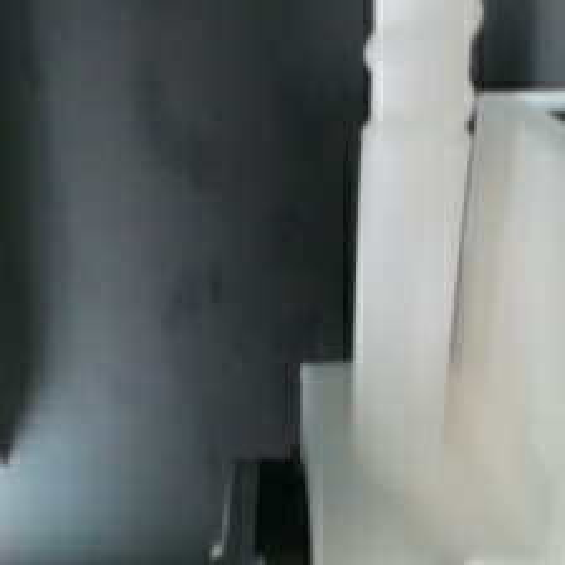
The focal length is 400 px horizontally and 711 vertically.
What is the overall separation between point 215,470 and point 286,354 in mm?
38

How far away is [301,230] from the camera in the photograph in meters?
0.130

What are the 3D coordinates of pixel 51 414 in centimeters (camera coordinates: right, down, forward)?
(-8.5, 2.8, 14.5)

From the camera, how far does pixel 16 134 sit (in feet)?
0.404

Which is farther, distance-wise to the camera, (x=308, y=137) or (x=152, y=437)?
(x=152, y=437)

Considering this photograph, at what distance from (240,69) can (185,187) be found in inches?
1.09

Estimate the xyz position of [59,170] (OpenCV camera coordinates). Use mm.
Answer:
(-71, -19, 125)

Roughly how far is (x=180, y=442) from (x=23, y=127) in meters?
0.077

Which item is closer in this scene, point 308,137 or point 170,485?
point 308,137

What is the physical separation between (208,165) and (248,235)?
0.70 inches

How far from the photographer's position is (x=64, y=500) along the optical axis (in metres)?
0.153

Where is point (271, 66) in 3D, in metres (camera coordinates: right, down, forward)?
(-0.005, -0.035, 0.118)

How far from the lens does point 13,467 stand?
0.492ft

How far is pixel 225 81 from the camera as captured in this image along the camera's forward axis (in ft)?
0.391

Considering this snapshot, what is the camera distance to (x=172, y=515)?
154mm

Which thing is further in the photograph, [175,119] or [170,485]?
[170,485]

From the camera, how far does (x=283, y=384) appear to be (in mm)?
142

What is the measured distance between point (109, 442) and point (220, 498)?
0.042m

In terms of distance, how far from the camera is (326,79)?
0.390ft

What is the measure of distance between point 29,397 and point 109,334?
34 millimetres

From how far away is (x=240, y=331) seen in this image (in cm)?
13.7
